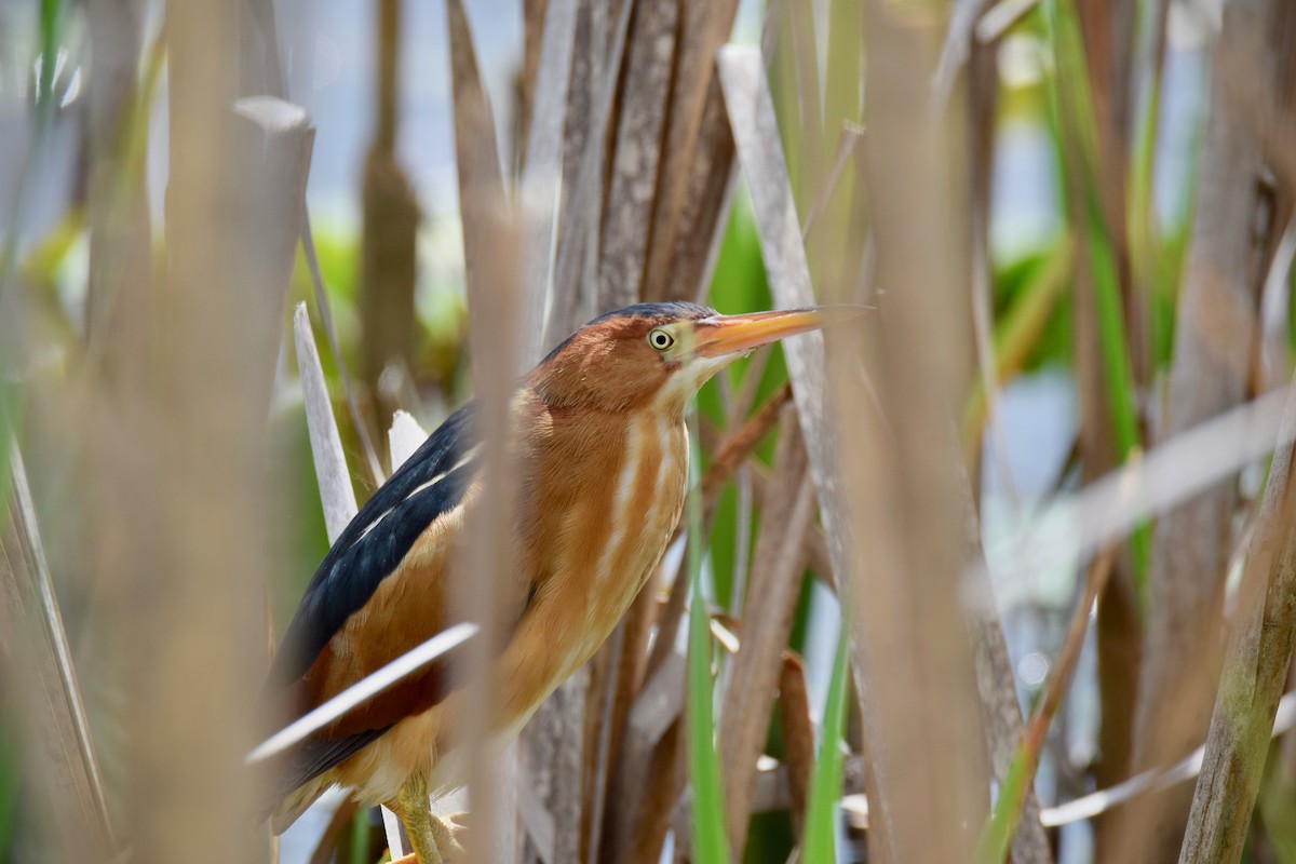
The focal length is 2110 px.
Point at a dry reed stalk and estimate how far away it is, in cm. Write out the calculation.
Pixel: (766, 628)
Edges: (731, 845), (793, 409)
Size in pixels = sqrt((793 - 731)**2 + (845 - 409)**2) = 440 px
True size ~ 12.0 cm
Distance from the camera = focal length * true size / size in pixels = 2110 * 12.0 / 440 = 57.5 cm
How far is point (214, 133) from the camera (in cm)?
37.4
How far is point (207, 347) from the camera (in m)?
0.37
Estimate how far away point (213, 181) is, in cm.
37.5
